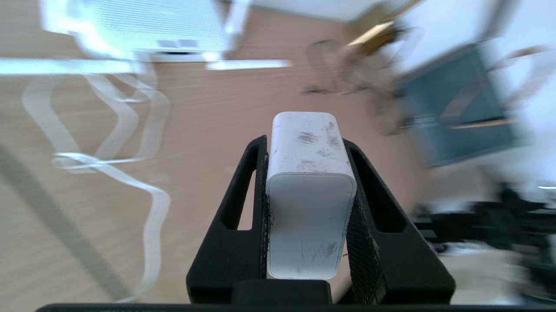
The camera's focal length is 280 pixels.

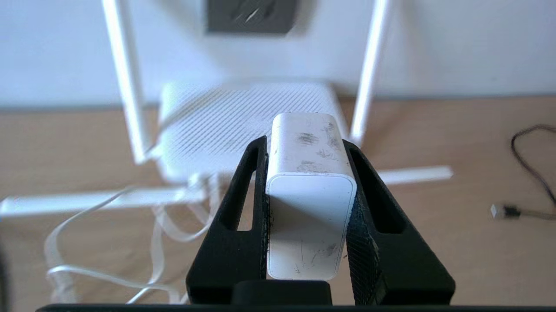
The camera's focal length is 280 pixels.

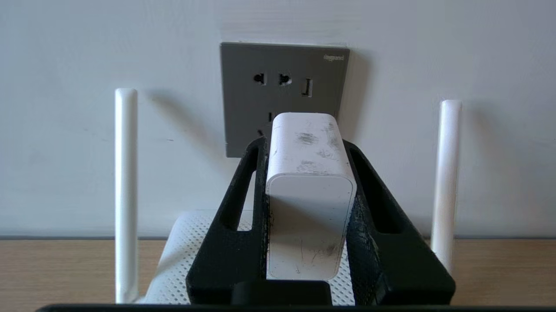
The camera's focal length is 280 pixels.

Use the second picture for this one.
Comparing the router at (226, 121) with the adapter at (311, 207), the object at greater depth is the router.
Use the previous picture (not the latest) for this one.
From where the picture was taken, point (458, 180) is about 14.4 inches away.
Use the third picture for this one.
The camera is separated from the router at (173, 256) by 9.4 inches.
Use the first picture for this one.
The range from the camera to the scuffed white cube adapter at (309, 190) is 3.7 inches.
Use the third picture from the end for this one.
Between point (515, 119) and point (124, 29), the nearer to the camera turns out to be point (124, 29).
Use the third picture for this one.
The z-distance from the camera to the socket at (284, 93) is 8.0 inches.
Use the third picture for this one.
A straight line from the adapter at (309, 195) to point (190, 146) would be 6.4 inches long.
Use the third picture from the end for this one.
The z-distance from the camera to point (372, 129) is 28.4 inches.
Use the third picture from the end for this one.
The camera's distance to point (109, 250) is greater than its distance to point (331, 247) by 7.3 inches.
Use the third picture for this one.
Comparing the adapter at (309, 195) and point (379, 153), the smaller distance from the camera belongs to the adapter at (309, 195).
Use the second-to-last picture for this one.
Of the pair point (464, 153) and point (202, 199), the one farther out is point (464, 153).
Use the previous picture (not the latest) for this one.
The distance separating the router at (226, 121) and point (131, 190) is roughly 5.1 inches.
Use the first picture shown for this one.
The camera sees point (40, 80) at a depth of 11.7 inches.
